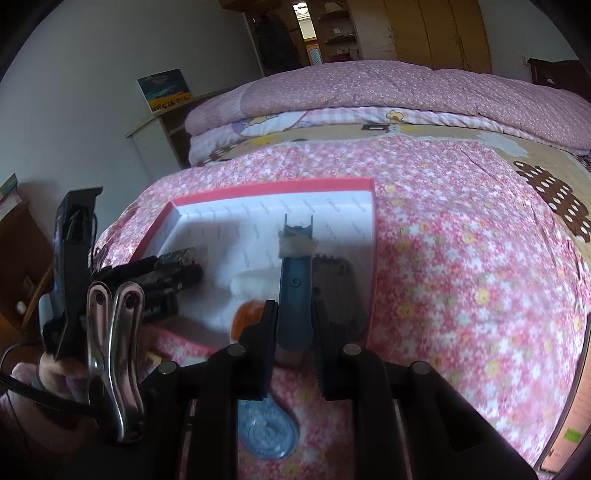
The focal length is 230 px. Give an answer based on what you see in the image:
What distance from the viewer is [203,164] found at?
62.6 centimetres

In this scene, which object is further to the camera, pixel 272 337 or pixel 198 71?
pixel 198 71

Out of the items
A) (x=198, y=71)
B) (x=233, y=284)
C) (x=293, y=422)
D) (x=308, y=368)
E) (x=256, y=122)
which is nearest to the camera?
(x=293, y=422)

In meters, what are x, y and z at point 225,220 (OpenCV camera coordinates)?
(-0.088, -0.035, 0.275)

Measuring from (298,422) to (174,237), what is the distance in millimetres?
272

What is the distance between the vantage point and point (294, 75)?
60.4 centimetres

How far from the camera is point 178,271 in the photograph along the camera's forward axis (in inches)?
7.65

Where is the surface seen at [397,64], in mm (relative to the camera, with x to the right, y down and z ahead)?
(321, -580, 488)

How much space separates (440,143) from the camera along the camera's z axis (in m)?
0.361

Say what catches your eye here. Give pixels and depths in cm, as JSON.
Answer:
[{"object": "blue razor", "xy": [296, 292], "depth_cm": 11.7}]

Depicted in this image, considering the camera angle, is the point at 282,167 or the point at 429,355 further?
the point at 282,167

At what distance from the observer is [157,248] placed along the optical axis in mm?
278

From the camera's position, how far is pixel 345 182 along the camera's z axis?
8.46 inches

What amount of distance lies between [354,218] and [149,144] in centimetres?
155.1

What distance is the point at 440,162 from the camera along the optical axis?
30.4cm

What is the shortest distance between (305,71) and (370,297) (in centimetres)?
76.4

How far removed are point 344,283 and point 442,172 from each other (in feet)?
0.855

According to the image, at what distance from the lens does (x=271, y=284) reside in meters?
0.156
